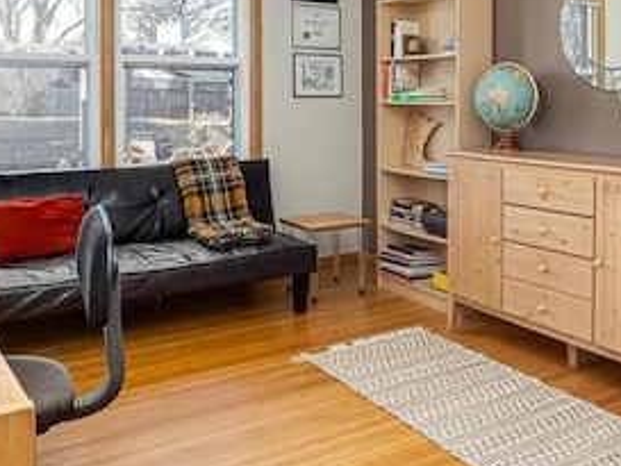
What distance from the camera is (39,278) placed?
3.67 m

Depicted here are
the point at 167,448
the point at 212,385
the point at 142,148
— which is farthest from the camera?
the point at 142,148

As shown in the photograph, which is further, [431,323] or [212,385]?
[431,323]

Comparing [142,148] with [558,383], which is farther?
[142,148]

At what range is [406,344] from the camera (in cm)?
365

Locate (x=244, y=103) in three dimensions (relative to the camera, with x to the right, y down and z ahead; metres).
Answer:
(-0.42, -0.85, 4.84)

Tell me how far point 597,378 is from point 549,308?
344 mm

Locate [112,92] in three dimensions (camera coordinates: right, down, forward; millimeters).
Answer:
(-1145, -843, 4452)

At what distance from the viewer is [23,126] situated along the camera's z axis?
4.37 meters

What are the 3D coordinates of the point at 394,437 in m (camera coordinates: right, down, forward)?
(0.31, 0.71, 2.75)

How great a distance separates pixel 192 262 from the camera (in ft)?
13.0

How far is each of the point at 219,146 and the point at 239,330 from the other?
1.39 meters

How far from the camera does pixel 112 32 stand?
4.41 m

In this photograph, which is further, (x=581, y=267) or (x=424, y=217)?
(x=424, y=217)

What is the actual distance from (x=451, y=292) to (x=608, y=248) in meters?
1.09

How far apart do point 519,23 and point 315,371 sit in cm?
207

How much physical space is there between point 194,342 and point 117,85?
1636 millimetres

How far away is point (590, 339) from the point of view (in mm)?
3043

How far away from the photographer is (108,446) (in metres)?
2.81

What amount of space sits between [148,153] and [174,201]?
0.42 meters

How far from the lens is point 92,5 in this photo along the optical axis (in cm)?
438

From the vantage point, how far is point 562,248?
10.2 ft

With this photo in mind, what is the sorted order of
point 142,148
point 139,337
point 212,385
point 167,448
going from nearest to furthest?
point 167,448 < point 212,385 < point 139,337 < point 142,148
